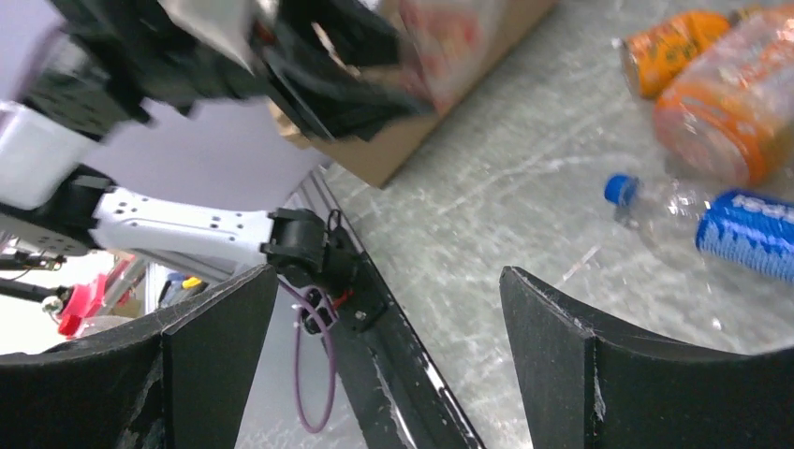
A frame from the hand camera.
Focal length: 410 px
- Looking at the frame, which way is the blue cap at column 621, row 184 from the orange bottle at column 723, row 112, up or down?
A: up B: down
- B: down
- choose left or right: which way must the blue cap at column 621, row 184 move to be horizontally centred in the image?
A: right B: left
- B: left
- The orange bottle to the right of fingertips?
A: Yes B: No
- A: Yes
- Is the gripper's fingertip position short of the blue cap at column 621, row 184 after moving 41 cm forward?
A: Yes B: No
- B: No
